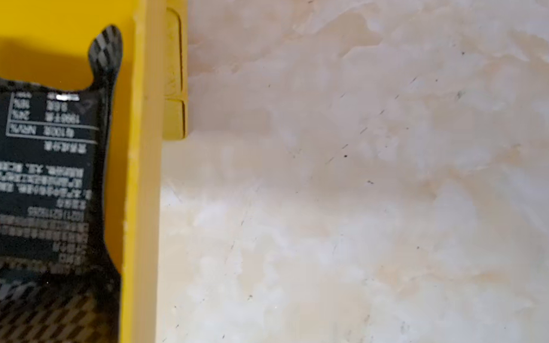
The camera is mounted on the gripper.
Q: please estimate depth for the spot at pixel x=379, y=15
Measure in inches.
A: About 12.6 in from the camera.
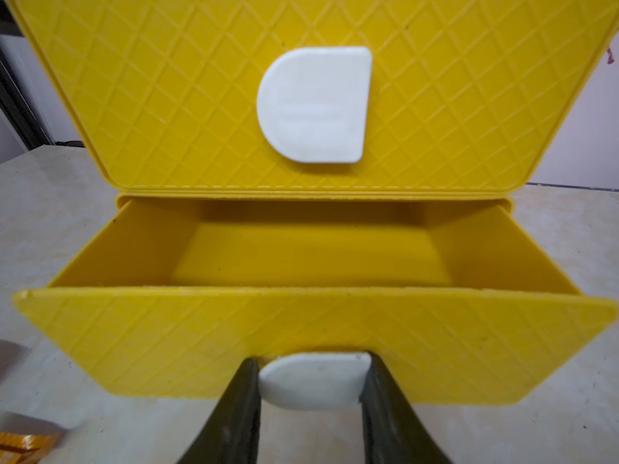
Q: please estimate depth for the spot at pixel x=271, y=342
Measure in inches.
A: About 3.5 in from the camera.
